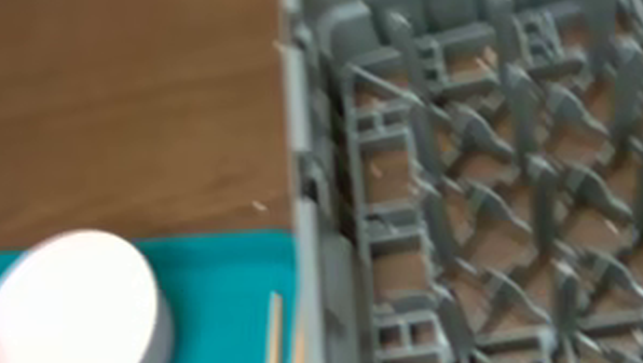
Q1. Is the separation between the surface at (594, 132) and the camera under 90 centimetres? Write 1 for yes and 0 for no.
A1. 1

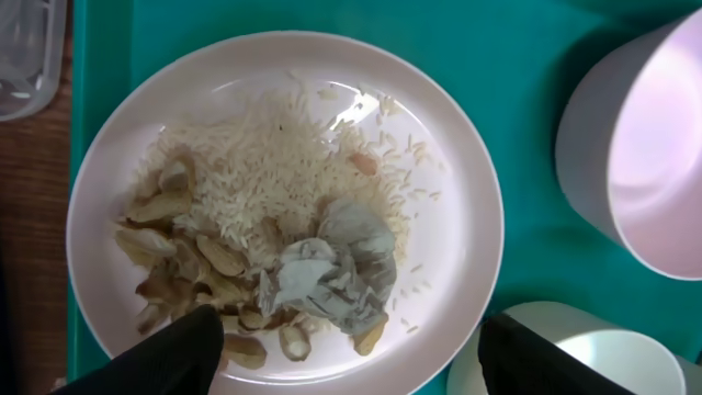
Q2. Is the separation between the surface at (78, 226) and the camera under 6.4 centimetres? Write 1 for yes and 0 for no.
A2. 0

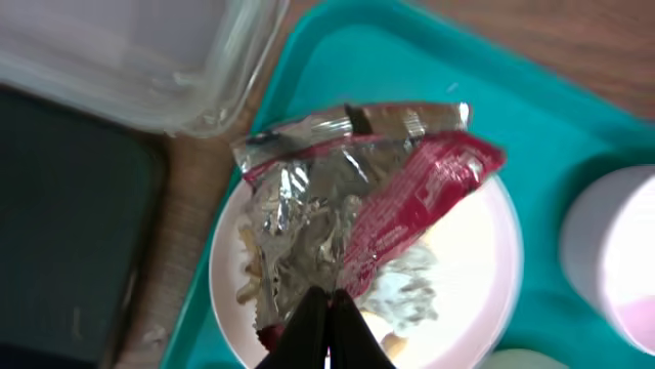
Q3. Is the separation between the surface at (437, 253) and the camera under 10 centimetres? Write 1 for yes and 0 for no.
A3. 0

